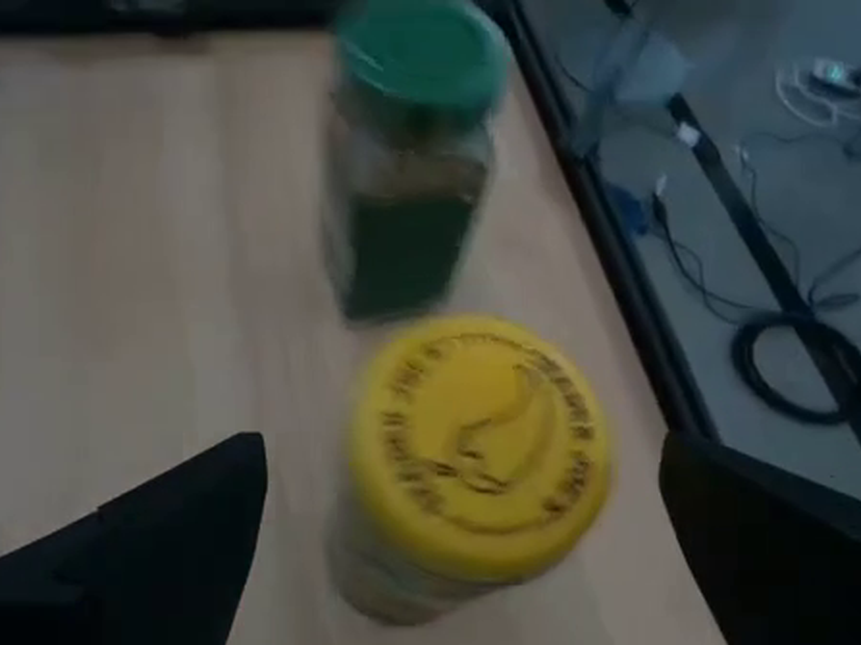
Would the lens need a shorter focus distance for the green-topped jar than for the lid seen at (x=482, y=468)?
no

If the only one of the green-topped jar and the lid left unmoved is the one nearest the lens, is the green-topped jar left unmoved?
no

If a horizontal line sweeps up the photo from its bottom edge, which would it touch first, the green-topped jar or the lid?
the lid

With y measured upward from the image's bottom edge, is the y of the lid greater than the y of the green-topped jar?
no

